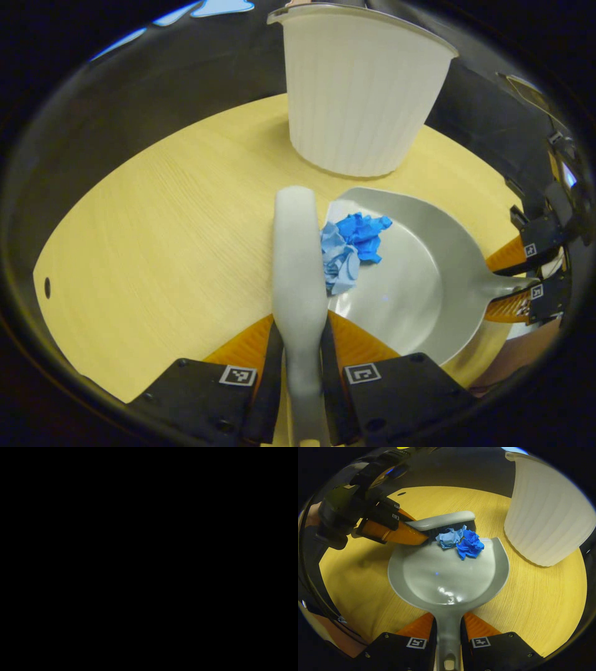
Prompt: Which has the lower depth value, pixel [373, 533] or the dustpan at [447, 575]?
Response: pixel [373, 533]

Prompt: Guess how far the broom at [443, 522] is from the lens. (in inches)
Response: around 6.9 in

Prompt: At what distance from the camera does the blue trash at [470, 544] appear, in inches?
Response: around 6.9 in

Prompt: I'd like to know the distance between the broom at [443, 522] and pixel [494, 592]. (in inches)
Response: around 5.7 in

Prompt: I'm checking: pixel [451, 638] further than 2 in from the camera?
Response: yes

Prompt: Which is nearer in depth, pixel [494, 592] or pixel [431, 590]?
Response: pixel [494, 592]

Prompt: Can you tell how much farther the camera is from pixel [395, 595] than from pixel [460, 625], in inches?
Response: around 2.8 in

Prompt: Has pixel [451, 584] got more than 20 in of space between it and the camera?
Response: no

